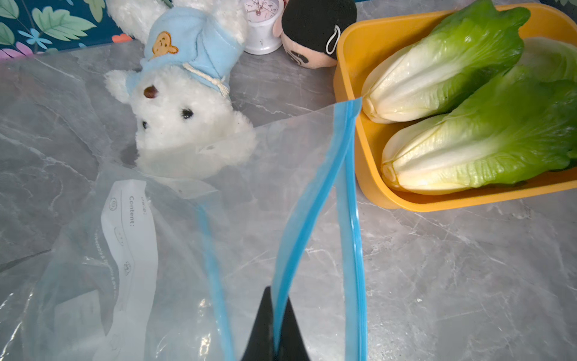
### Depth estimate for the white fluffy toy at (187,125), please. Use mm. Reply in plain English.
Roughly 214 mm from the viewpoint.

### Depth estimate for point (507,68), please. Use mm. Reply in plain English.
Roughly 237 mm from the viewpoint.

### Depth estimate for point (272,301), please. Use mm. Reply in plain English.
Roughly 81 mm from the viewpoint.

